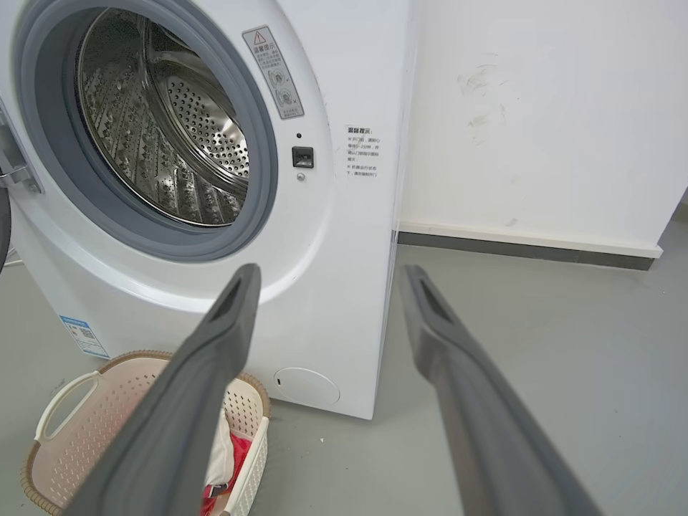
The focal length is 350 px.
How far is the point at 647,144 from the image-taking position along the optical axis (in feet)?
2.685

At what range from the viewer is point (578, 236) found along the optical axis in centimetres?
97.5

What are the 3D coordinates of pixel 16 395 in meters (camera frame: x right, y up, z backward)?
(-0.665, -0.282, -0.655)

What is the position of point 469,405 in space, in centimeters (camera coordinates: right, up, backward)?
(2.6, -3.0, -7.4)

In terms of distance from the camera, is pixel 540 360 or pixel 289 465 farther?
pixel 540 360

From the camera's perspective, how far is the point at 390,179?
1.138 feet

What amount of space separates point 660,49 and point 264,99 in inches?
34.04

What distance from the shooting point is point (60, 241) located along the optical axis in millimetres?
516

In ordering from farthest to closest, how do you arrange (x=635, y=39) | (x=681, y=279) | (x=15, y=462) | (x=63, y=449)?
(x=681, y=279) > (x=635, y=39) > (x=15, y=462) > (x=63, y=449)

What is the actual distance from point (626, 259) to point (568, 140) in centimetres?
39.4

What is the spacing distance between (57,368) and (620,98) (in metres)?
1.364

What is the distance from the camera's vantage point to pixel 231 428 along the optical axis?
23.94 inches

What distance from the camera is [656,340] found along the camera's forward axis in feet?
2.594

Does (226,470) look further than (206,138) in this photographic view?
No

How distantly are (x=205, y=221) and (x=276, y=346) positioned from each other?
0.884 feet

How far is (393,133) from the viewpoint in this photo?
12.60 inches

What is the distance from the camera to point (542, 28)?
0.733 m

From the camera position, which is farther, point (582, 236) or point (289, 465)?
point (582, 236)

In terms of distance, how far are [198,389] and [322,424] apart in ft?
2.072

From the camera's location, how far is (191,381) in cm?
6.9

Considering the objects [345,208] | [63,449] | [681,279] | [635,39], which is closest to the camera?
[345,208]

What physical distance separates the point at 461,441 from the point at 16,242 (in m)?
0.731

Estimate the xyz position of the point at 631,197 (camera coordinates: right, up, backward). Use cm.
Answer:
(71.4, 15.1, -89.1)
